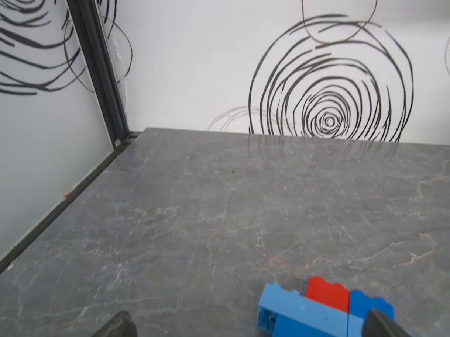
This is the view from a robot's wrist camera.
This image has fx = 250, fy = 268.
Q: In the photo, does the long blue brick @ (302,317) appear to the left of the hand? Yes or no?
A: No.
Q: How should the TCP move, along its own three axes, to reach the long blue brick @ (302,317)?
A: Right 1.5 inches / down 2.8 inches / forward 2.0 inches.
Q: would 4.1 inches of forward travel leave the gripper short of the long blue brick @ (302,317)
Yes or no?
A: No.
